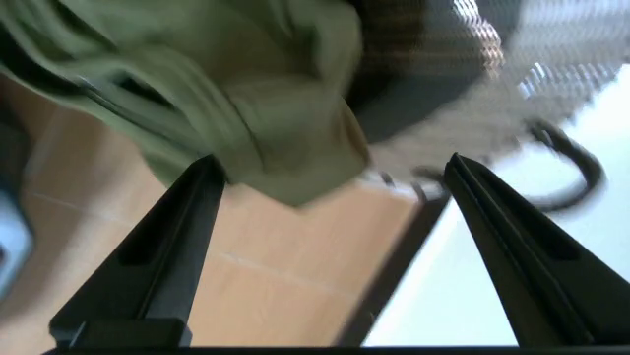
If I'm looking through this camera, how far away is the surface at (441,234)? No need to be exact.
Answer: Roughly 34 inches.
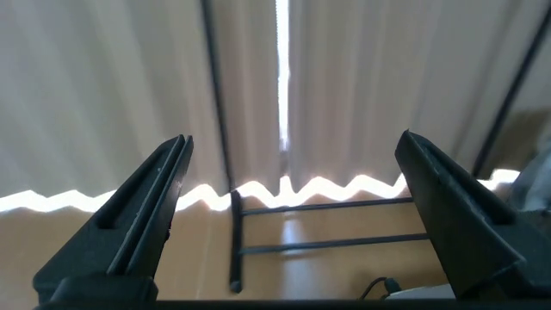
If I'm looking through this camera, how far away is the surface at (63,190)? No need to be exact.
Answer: Roughly 42 inches.
